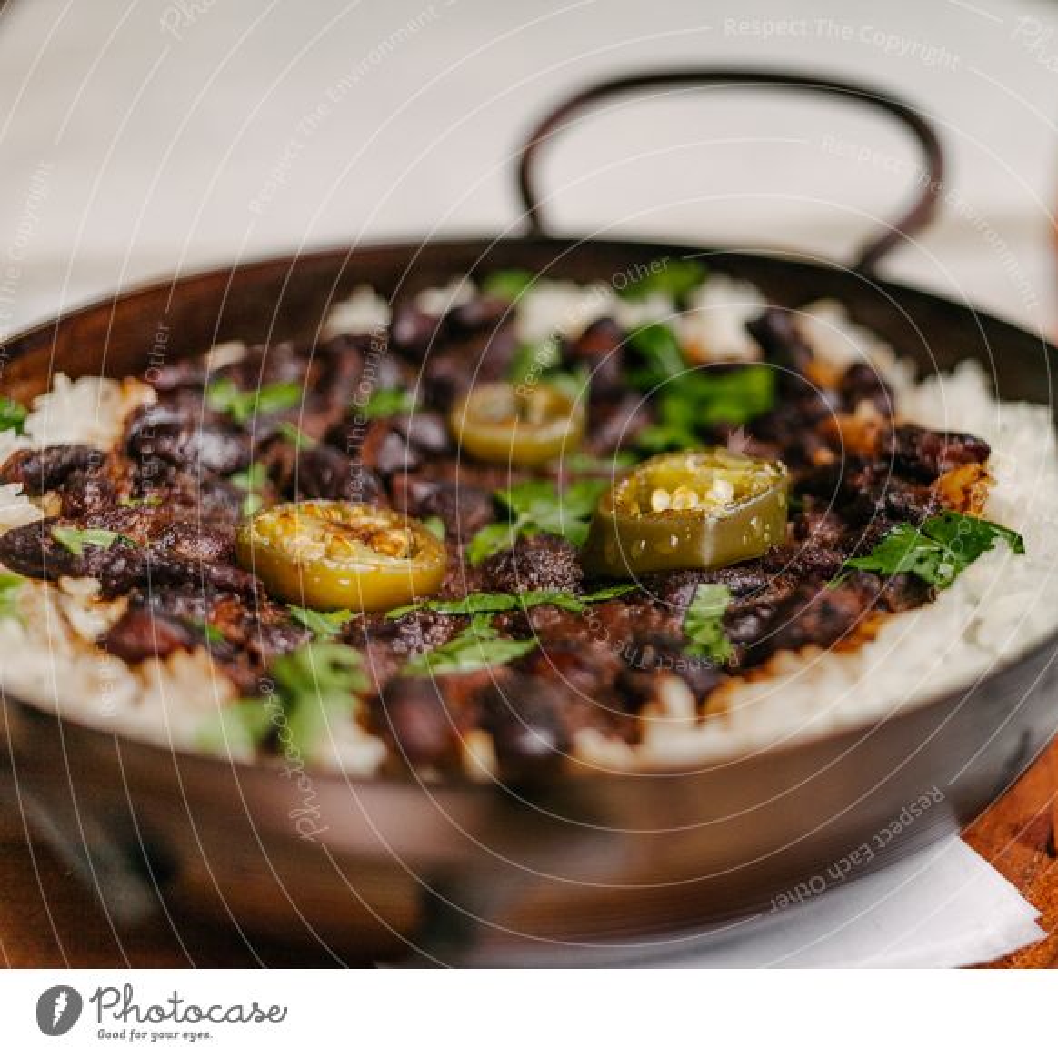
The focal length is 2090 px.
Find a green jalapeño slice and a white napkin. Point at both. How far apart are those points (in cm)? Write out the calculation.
Green jalapeño slice: at (688, 515), depth ≈ 30.9 cm
White napkin: at (886, 922), depth ≈ 29.5 cm
Difference across the image ≈ 6.4 cm
Depth difference = 30.9 - 29.5 = 1.4 cm
Distance = √(difference across the image² + depth difference²) = √(6.4² + 1.4²) = 6.6 cm
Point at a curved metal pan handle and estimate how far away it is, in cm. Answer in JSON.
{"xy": [746, 80], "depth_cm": 36.7}
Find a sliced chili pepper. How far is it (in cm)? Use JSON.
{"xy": [342, 555], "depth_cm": 30.4}
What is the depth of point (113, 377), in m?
0.343
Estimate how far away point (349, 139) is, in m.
0.510
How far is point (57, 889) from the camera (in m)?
0.296
